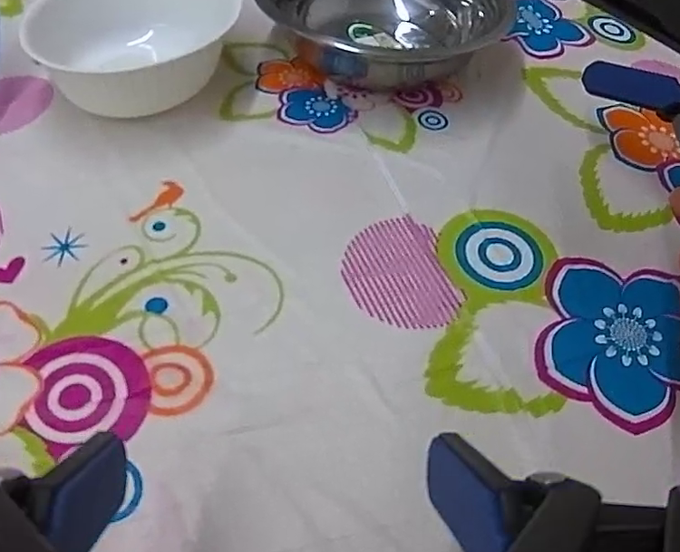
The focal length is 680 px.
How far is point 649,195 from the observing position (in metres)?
0.33

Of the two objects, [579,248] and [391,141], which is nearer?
[579,248]

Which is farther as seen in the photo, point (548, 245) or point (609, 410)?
point (548, 245)

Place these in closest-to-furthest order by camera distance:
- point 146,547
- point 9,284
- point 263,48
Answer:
point 146,547
point 9,284
point 263,48

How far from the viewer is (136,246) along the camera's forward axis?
279 mm

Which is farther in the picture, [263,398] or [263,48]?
[263,48]

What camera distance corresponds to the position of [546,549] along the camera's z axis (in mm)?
80

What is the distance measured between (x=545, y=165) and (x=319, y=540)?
8.58 inches

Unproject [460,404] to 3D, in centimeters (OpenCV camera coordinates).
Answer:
(4.5, 4.7, 24.4)

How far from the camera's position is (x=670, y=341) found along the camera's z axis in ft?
0.88

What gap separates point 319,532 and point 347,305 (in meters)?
0.09

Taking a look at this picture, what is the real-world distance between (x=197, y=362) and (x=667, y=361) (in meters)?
0.19

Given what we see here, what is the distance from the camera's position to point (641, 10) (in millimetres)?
198

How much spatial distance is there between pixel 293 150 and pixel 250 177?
0.03 m

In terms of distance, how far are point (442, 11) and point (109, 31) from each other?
193 mm

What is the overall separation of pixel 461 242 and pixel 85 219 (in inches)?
6.58

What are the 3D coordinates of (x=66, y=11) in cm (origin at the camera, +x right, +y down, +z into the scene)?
(-14.9, -14.7, 33.1)

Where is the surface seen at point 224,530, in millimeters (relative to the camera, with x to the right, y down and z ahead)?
(-37, 83, 207)

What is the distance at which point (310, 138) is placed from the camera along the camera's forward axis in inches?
12.95

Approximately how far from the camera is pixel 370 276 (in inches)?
10.92

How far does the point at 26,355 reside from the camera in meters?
0.24

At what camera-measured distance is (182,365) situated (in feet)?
0.80

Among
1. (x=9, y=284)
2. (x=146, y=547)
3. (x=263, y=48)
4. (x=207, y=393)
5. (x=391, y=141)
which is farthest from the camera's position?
(x=263, y=48)
